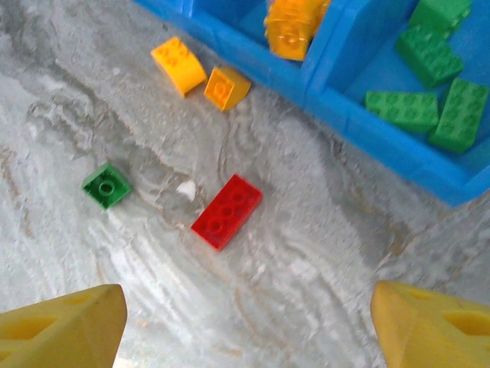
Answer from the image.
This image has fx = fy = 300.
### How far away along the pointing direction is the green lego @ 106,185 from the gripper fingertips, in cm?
19.2 centimetres in the pointing direction.

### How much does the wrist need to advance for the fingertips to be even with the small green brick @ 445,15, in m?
Estimated 0.262 metres.

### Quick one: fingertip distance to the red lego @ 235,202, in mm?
174 millimetres, roughly.

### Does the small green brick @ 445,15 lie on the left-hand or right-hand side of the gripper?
The answer is right.

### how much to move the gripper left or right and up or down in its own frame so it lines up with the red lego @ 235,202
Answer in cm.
To line the gripper up with the red lego @ 235,202 in its own frame, it should move 1.0 centimetres left and 5.6 centimetres down.

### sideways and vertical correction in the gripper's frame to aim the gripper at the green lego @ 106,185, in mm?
The gripper should go 136 millimetres left and 52 millimetres down.

